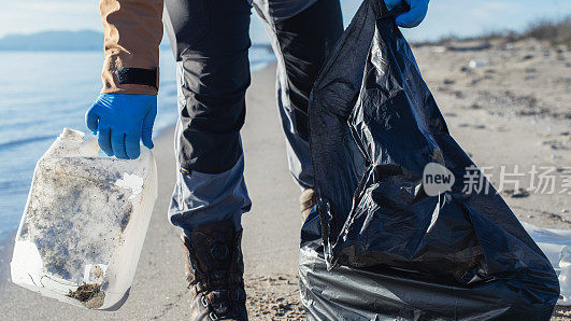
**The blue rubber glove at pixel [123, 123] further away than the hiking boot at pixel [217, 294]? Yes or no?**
No.

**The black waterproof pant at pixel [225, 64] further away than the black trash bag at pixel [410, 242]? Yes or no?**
Yes.

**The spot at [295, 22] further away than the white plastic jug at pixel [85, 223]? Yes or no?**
Yes.

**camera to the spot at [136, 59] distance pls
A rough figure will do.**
138 centimetres.

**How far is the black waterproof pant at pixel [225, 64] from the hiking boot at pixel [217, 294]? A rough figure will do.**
48 centimetres.

